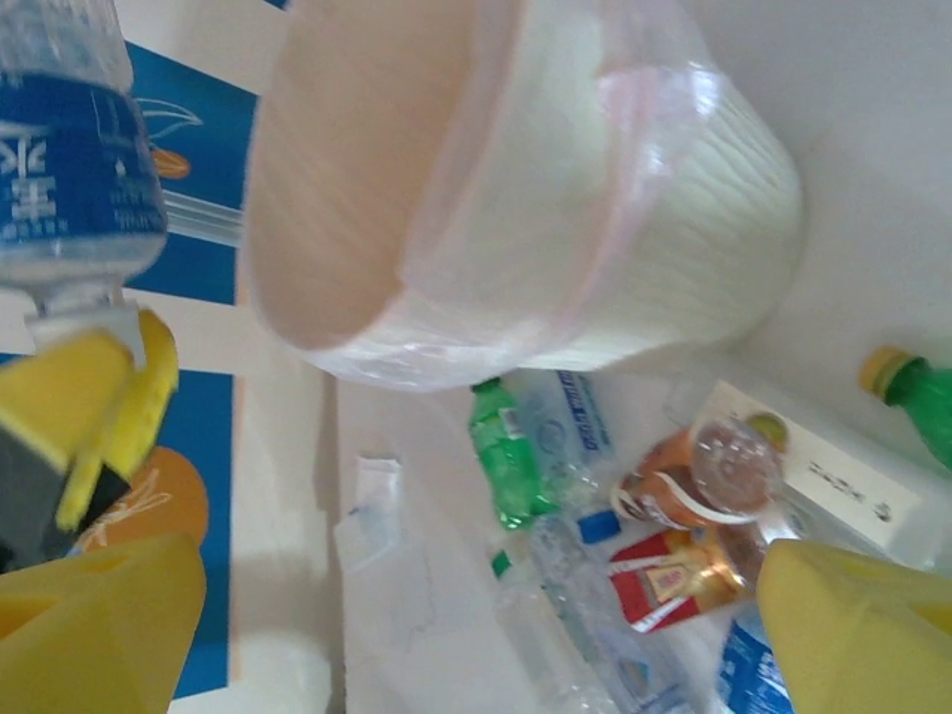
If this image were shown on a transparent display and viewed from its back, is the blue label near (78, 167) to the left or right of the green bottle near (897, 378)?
right
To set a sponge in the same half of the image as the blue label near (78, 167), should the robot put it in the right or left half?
left
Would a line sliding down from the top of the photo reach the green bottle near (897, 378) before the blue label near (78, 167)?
no
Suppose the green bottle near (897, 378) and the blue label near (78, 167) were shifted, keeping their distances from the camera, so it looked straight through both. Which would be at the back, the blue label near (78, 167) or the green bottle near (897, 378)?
the green bottle
